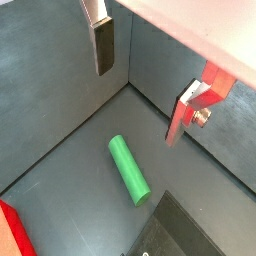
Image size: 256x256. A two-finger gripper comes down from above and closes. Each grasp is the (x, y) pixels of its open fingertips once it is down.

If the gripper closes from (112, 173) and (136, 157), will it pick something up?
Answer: Yes

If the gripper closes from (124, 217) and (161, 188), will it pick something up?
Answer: No

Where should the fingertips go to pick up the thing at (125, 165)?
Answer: [[115, 181], [139, 163]]

